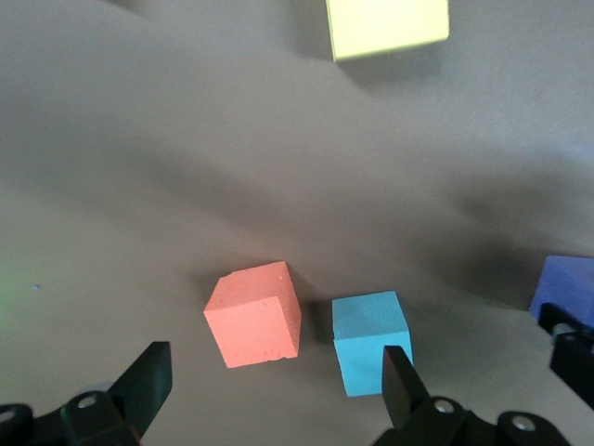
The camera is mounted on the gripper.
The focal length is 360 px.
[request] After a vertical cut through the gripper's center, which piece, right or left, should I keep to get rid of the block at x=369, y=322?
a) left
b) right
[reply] a
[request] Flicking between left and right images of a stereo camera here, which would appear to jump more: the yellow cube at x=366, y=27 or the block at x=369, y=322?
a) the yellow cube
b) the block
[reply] a
